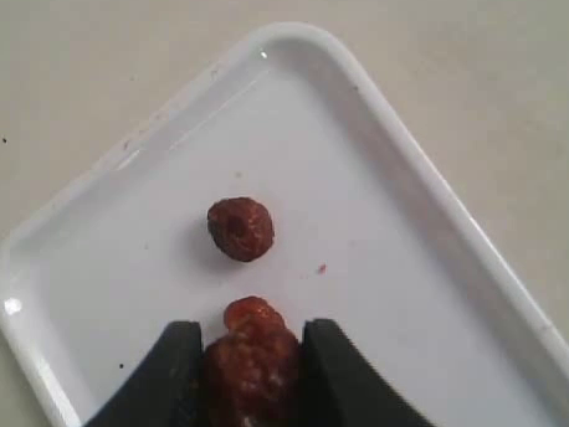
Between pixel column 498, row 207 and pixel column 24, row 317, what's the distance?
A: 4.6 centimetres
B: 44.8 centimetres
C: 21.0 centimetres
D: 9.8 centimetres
C
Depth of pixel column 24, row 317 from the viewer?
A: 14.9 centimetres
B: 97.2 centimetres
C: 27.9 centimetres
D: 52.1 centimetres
C
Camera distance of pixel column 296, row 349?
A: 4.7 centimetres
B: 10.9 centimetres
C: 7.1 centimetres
B
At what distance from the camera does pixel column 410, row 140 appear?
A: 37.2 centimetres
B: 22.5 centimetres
B
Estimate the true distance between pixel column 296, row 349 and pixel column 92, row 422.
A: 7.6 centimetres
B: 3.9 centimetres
B
